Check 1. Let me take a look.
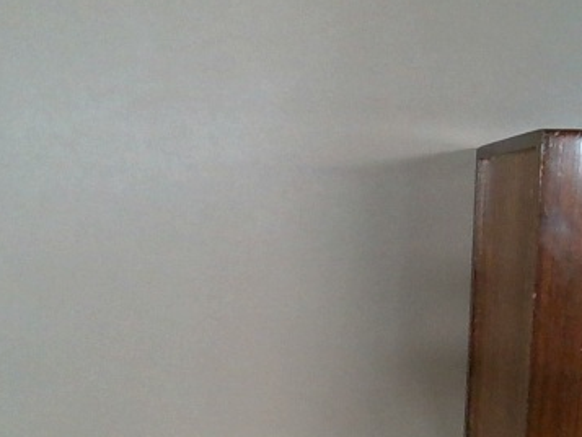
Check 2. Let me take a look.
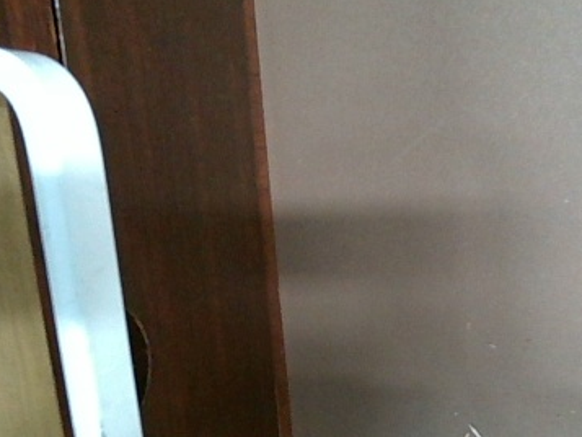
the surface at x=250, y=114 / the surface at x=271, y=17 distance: 4.2 centimeters
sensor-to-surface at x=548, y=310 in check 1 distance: 42.3 centimeters
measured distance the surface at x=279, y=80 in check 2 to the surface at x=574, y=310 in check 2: 15.0 centimeters
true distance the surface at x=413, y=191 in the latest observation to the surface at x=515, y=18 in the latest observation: 7.3 centimeters
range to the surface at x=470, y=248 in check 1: 63.4 centimeters
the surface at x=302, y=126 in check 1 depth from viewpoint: 64.3 centimeters
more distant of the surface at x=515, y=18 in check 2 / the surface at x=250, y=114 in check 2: the surface at x=250, y=114 in check 2
